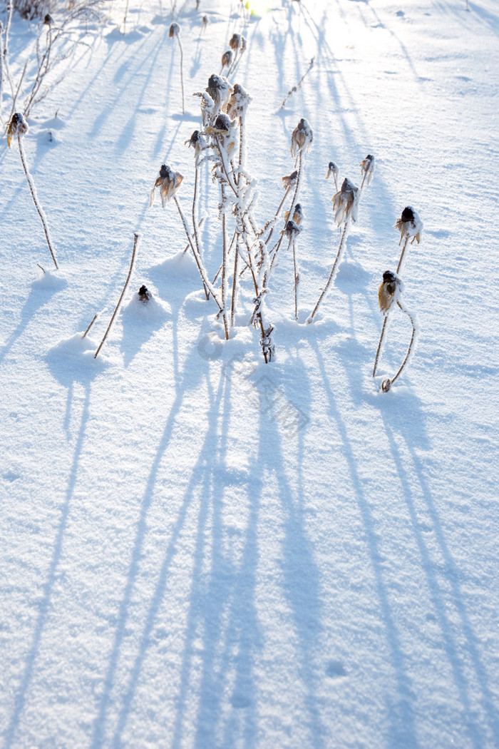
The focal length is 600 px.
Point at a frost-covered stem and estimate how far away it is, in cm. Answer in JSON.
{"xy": [224, 266], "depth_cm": 76.2}
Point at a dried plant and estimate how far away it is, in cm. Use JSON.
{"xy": [18, 133], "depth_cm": 78.4}
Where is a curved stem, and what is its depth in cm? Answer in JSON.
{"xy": [35, 198], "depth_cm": 81.1}
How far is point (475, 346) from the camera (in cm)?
81.8
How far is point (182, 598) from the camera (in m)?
0.538
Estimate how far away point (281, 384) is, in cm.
74.7
